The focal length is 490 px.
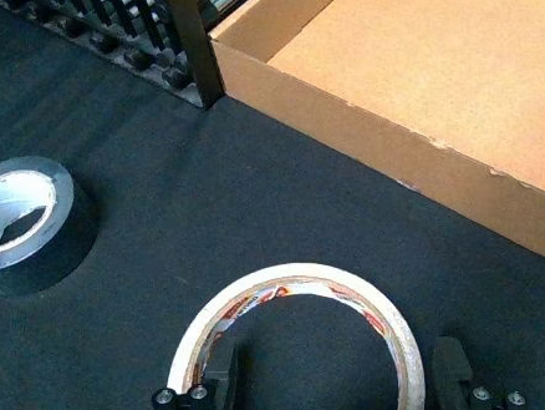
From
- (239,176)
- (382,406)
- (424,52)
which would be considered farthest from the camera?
(424,52)

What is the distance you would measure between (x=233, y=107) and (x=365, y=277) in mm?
124

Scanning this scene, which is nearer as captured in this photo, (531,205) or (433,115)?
(531,205)

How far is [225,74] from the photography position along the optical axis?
0.263m

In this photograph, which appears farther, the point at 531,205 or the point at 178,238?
the point at 178,238

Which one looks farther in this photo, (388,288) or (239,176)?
(239,176)

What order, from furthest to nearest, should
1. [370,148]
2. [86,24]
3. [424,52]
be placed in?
[86,24] → [424,52] → [370,148]

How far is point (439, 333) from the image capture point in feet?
0.605

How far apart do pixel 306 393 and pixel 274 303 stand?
3.9 cm

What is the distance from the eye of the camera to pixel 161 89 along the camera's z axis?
29.0 centimetres

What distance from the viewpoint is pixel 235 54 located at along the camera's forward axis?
0.793 feet

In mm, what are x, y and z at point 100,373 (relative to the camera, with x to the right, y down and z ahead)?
(-67, 66, 199)

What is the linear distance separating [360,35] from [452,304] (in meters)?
0.174

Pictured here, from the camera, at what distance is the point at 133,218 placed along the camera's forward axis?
9.42 inches

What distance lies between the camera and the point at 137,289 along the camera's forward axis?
0.217 m

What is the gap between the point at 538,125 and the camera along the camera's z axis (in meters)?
0.233

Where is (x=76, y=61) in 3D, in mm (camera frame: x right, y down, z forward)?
(-121, -89, 316)

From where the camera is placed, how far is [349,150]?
0.772 ft

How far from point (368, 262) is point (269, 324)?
0.161 feet

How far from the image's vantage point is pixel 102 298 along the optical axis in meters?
0.217

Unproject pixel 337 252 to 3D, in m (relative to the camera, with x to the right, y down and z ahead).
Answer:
(0.029, 0.021, 0.211)

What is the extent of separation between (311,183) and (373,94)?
67 millimetres

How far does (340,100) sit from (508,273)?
10.2 centimetres
